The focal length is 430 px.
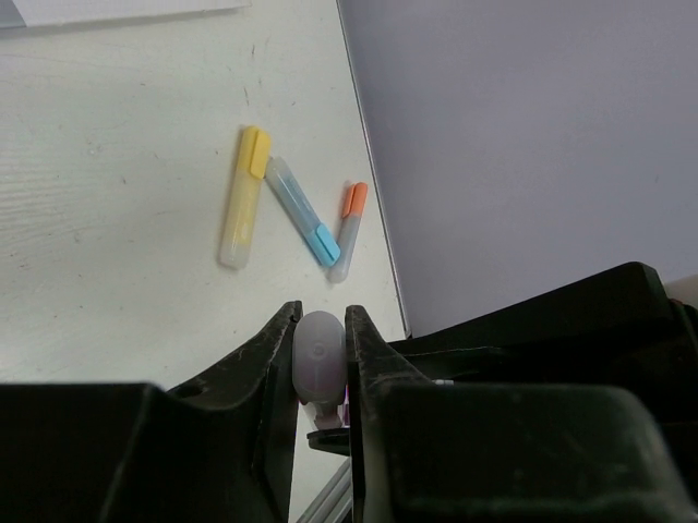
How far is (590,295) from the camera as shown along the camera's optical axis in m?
0.144

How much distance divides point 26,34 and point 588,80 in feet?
1.608

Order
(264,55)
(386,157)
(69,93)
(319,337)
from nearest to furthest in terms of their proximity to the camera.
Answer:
(319,337) < (69,93) < (264,55) < (386,157)

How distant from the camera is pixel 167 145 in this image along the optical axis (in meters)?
0.294

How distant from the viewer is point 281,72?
0.400 metres

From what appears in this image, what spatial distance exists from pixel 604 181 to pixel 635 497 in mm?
532

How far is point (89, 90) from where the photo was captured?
253mm

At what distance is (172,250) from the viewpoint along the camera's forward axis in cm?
29.3

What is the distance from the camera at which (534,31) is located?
0.459 meters

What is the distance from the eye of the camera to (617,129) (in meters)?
0.450

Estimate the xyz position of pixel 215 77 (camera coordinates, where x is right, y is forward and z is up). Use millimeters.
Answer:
(-98, 332, 147)

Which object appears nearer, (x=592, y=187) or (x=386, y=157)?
(x=592, y=187)

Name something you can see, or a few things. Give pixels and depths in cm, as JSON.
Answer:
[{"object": "yellow highlighter", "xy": [242, 196], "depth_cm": 33.3}, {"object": "blue highlighter", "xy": [300, 209], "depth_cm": 39.1}, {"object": "orange-capped highlighter", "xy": [348, 231], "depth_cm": 45.1}]

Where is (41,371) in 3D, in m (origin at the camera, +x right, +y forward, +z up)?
(-0.158, 0.224, -0.056)

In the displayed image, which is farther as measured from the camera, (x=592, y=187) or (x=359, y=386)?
(x=592, y=187)

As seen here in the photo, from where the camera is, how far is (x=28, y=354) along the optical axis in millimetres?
220

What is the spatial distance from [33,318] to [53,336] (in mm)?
14

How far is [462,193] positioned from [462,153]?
0.051m
